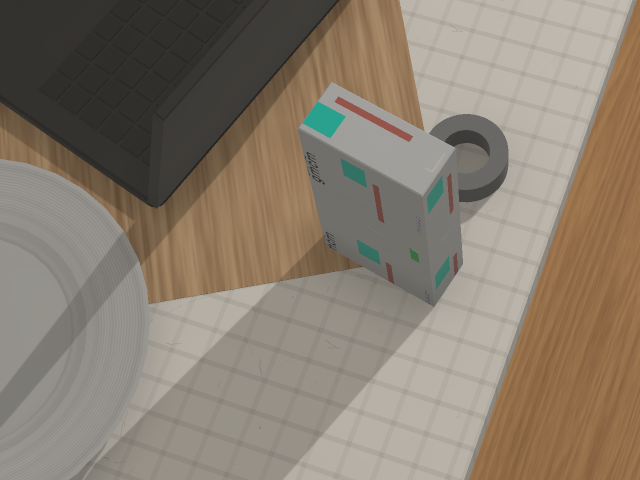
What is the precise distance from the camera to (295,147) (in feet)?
3.789

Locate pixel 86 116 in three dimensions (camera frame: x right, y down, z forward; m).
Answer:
(-0.160, -0.085, 1.166)

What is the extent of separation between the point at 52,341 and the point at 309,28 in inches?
10.89

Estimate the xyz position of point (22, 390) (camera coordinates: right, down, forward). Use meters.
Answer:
(-0.192, 0.097, 1.099)

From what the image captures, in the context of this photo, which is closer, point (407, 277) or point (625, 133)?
point (407, 277)

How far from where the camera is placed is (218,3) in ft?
3.912

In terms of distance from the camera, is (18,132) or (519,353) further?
(519,353)

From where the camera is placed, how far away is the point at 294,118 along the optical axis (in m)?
1.164

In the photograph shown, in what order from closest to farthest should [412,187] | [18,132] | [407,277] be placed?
1. [412,187]
2. [407,277]
3. [18,132]

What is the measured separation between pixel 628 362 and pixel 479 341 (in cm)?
71.8

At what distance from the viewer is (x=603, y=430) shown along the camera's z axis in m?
1.740

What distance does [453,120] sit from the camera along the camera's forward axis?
113.0 cm

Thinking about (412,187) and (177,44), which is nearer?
(412,187)

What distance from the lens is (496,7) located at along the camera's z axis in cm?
118.4

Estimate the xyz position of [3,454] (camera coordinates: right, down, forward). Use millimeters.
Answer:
(-200, 136, 1078)

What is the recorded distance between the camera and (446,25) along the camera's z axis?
1182mm

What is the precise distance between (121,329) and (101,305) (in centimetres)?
2.3

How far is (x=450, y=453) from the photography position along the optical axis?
1.058m

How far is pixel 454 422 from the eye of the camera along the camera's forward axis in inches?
41.96

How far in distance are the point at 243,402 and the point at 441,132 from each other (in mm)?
221

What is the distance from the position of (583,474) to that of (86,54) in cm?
78.0

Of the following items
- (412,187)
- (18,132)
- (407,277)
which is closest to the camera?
(412,187)

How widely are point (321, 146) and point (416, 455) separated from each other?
215mm
